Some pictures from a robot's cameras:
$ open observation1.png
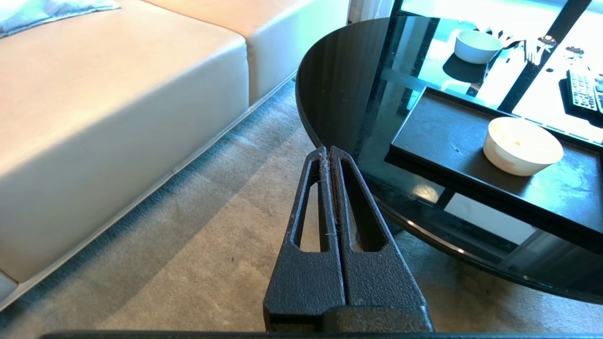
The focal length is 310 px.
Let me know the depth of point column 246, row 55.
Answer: About 38.5 in.
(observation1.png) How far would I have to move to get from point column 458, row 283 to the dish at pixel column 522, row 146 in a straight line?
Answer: About 17.8 in.
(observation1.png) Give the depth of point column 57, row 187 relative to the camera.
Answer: About 23.2 in.
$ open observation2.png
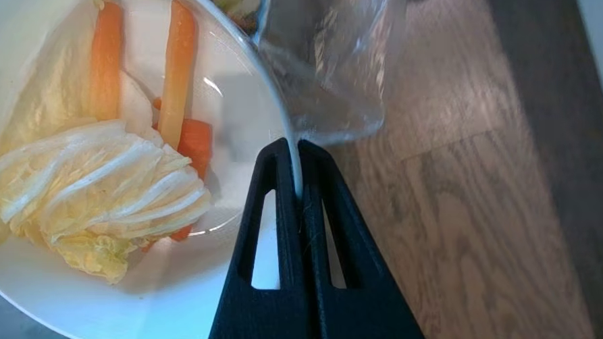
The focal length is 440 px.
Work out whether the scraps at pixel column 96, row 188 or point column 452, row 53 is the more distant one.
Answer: Point column 452, row 53.
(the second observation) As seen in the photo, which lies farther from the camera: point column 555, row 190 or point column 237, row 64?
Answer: Point column 555, row 190.
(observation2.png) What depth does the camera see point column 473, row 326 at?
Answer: About 24.8 in.
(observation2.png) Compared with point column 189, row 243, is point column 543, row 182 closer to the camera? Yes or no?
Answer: No.
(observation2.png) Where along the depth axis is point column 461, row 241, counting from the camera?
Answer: About 23.7 in.
